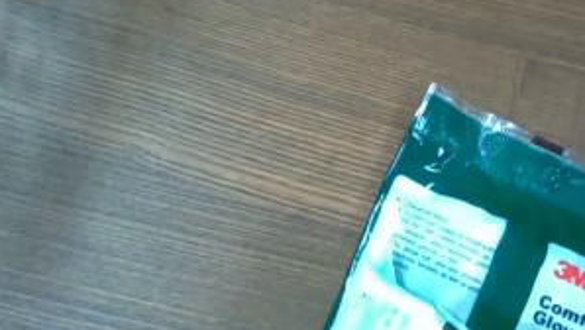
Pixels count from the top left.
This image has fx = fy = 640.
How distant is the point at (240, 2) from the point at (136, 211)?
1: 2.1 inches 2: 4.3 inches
2
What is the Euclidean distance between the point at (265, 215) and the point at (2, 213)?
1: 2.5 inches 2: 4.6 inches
2
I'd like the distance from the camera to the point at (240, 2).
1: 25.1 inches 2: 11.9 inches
2
